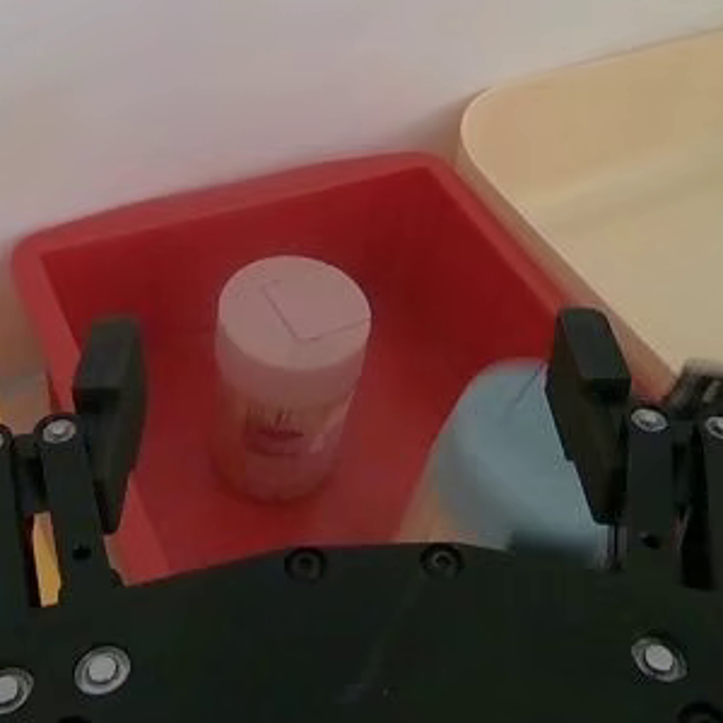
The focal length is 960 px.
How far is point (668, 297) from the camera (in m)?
0.456
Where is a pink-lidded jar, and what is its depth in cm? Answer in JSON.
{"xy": [292, 319], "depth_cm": 30.7}
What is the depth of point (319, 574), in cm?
10.6
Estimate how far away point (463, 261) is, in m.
0.382
